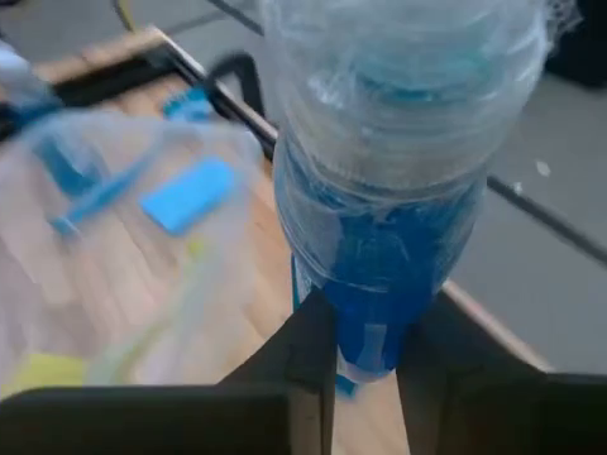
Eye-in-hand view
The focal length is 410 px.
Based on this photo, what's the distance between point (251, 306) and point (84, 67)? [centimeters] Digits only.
54.6
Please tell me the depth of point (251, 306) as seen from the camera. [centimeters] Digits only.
38.3
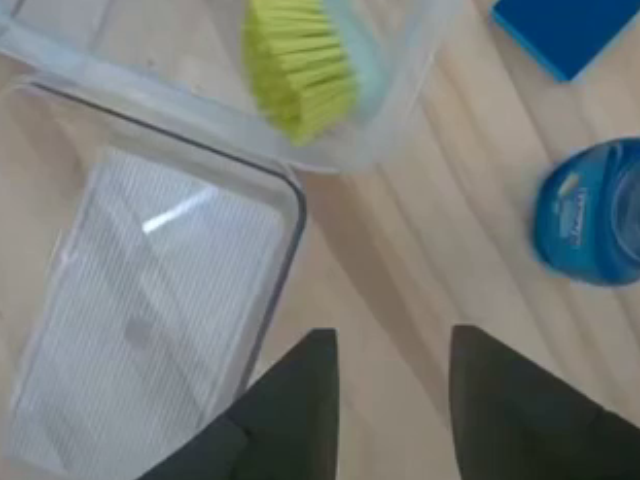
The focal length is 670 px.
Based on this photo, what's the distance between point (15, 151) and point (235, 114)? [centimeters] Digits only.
21.6
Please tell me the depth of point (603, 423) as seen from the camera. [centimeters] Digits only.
7.1
